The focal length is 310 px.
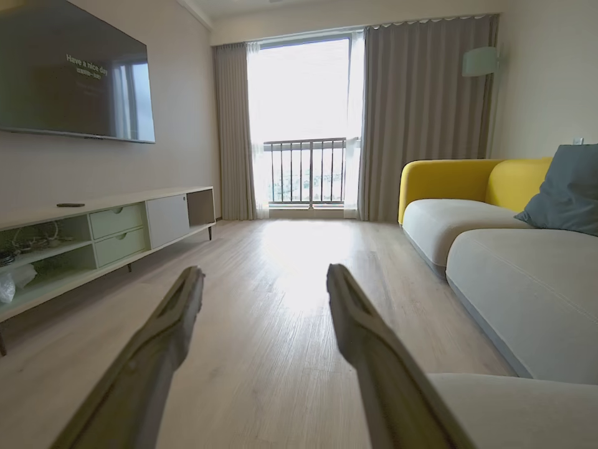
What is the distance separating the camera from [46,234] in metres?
1.30

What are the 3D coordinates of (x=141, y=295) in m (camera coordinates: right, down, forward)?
(-0.831, 0.378, 1.556)

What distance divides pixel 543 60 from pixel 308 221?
235.7 cm

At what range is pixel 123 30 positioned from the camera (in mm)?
2036

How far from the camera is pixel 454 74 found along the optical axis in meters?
3.25

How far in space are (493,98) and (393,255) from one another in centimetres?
219.9

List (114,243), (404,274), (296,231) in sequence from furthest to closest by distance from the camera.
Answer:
(296,231) > (404,274) > (114,243)

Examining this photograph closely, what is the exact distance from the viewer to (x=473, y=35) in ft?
10.42

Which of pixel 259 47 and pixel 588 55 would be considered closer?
pixel 588 55

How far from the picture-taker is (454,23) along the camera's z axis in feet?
10.43

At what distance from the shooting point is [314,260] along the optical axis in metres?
2.13

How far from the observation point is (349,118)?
345.1cm

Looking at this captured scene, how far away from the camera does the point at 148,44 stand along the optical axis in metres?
2.31

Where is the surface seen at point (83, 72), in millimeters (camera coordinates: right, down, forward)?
(-1247, -884, 1637)

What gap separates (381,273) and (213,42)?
10.190 feet

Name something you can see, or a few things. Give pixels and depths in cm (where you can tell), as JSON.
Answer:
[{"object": "wall-mounted flat dark television", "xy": [66, 78], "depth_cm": 153.1}, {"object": "railed balcony window", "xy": [306, 112]}]

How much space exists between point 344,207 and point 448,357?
2513mm

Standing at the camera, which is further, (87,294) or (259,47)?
(259,47)
